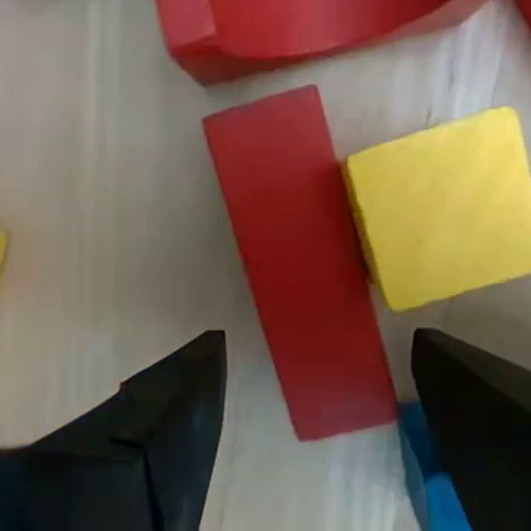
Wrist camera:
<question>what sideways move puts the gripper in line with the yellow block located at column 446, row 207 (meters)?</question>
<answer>right by 0.020 m</answer>
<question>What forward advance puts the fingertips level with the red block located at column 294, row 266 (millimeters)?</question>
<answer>approx. 5 mm</answer>
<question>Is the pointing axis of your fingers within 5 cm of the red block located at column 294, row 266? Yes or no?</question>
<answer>yes</answer>
